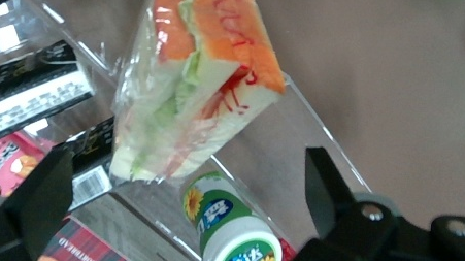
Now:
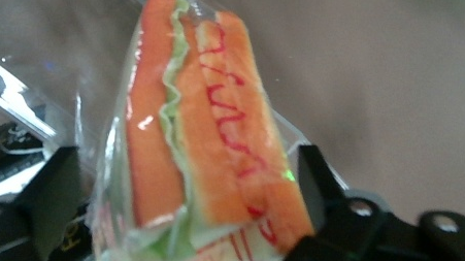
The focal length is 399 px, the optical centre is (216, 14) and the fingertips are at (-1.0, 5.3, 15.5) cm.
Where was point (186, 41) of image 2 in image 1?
out of view
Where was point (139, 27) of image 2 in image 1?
out of view
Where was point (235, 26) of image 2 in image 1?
out of view
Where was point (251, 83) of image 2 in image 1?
[247, 0]
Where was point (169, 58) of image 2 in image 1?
out of view
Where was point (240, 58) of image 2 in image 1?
out of view
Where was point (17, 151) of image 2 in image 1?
[55, 62]
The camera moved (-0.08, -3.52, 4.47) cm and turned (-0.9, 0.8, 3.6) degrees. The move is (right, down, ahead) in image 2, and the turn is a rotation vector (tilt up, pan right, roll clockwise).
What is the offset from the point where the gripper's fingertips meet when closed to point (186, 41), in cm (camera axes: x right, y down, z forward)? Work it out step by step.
In image 1: out of view, so can't triangulate
Estimated depth ~ 14.6 cm
Right of the camera = (x - centre x) * depth / focal length = (186 - 216) * 14.6 / 399 = -1.1 cm
Down from the camera = (y - centre y) * depth / focal length = (41 - 14) * 14.6 / 399 = 1.0 cm
Offset = (right, down, depth) - fingertips = (-1.1, 1.0, 14.6) - (-1.0, 5.3, 15.5) = (-0.1, -4.3, -0.9) cm
Between the fingers? no
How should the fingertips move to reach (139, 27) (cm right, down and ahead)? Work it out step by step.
In image 1: out of view, so can't triangulate
Estimated depth ~ 16.0 cm
Right of the camera = (x - centre x) * depth / focal length = (139 - 216) * 16.0 / 399 = -3.1 cm
Down from the camera = (y - centre y) * depth / focal length = (27 - 14) * 16.0 / 399 = 0.5 cm
Offset = (right, down, depth) - fingertips = (-3.1, 0.5, 16.0) - (-1.0, 5.3, 15.5) = (-2.1, -4.8, 0.5) cm
Between the fingers? no
